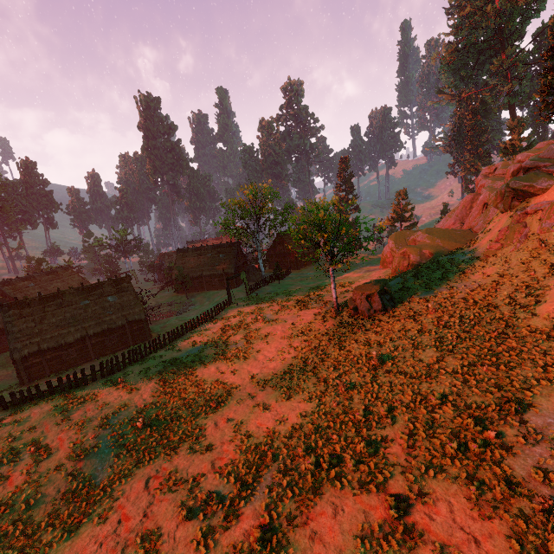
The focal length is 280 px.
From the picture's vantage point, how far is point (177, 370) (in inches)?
874

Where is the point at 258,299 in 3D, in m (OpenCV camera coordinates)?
(-2.53, 3.00, 37.62)

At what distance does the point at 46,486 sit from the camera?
12.9 meters

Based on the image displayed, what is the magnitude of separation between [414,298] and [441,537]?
17099mm

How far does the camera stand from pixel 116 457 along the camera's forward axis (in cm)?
1443

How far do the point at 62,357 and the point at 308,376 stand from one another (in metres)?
27.4

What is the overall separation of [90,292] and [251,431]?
28.7 metres

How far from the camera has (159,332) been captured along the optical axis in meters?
36.3

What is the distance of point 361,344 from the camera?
1897cm

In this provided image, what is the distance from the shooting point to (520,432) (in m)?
9.89

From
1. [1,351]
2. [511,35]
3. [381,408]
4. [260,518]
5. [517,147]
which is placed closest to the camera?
[260,518]

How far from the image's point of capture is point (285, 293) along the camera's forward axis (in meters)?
38.3

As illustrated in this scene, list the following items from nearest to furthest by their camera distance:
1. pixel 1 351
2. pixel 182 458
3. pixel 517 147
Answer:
pixel 182 458
pixel 1 351
pixel 517 147

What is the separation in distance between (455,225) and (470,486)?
134ft

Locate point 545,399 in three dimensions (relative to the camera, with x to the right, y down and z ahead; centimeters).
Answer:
(1026, 468, 1058)

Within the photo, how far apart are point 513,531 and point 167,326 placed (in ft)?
120

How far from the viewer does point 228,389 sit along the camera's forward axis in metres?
19.1

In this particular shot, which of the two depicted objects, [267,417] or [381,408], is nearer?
[381,408]

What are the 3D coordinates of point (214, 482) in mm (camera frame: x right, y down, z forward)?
(-2742, 8982, 12102)

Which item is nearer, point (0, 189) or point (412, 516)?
point (412, 516)

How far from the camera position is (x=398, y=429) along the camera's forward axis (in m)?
11.7

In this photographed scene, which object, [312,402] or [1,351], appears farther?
[1,351]

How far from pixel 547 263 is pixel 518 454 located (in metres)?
14.3
